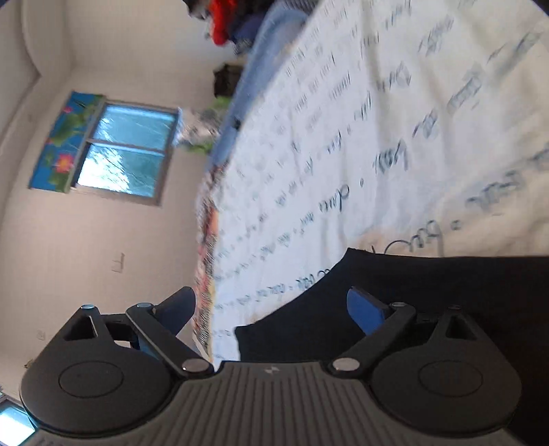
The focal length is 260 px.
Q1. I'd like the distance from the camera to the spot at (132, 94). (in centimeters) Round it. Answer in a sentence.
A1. In this image, the depth of the spot at (132, 94) is roughly 239 centimeters.

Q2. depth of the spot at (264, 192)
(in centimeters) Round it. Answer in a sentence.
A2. The spot at (264, 192) is at a depth of 43 centimeters.

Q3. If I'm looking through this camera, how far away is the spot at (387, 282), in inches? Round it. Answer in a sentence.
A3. The spot at (387, 282) is at a depth of 6 inches.

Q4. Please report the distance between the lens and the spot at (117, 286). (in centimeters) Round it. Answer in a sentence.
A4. In camera coordinates, the spot at (117, 286) has a depth of 198 centimeters.

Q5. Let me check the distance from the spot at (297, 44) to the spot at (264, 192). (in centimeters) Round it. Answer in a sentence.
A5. Measured point to point, the spot at (297, 44) and the spot at (264, 192) are 30 centimeters apart.

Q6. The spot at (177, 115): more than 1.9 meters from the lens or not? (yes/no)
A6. Yes

